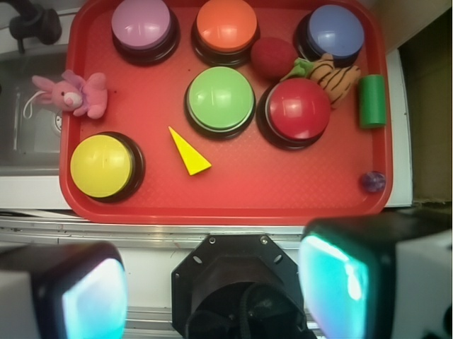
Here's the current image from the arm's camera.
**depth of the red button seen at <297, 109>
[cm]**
25.6 centimetres.

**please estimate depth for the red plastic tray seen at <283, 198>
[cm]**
28.6 centimetres.

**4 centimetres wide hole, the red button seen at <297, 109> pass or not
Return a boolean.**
False

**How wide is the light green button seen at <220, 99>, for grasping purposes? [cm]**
7.7 centimetres.

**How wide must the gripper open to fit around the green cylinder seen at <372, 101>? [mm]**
30 millimetres.

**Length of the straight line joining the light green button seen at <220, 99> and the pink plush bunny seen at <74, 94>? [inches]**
6.4 inches.

